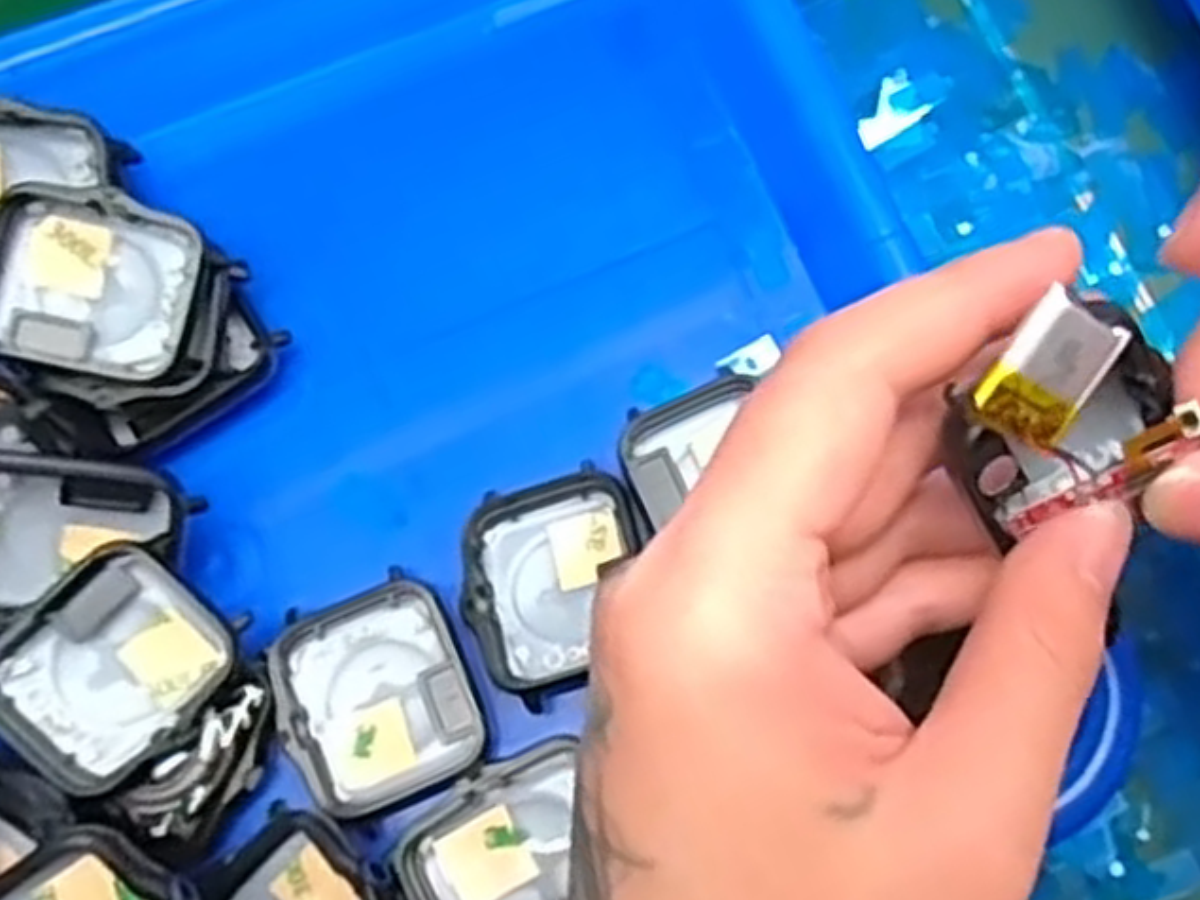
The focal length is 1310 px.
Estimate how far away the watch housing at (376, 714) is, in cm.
27.4
